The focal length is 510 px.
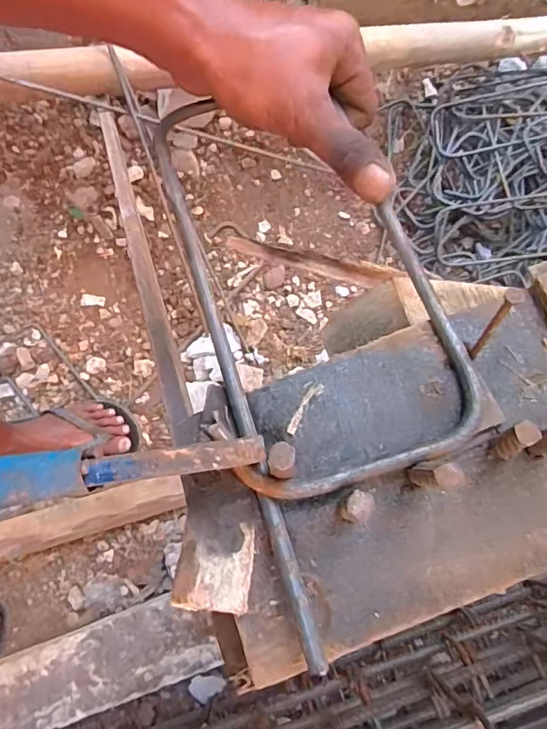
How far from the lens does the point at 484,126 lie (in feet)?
3.433

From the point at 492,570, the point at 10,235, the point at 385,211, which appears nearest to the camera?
the point at 492,570

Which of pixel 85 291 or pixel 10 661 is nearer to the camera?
pixel 10 661

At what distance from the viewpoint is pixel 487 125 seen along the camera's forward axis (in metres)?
1.045

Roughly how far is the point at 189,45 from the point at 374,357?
183mm

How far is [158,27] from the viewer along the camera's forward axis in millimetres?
252

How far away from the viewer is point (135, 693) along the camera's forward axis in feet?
2.703

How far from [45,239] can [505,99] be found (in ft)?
3.222

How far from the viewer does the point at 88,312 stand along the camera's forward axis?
1031 mm

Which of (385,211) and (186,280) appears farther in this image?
(186,280)

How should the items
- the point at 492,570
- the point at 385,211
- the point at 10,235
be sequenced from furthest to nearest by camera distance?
1. the point at 10,235
2. the point at 385,211
3. the point at 492,570

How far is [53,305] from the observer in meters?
1.022

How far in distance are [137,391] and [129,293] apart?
0.202 metres

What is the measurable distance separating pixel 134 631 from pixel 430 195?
98.9 cm

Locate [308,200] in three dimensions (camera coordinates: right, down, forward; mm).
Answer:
(75, -349, 1079)

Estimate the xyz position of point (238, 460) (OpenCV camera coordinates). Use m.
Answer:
(-0.013, 0.036, 0.190)

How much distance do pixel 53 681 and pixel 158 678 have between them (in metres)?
0.176

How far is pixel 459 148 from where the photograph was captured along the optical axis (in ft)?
3.464

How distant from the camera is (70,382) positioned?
3.324 ft

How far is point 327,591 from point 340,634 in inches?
0.64

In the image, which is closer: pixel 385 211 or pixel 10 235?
pixel 385 211

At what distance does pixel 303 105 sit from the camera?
0.273 meters

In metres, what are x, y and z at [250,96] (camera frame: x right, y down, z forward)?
(-0.013, -0.143, 0.271)
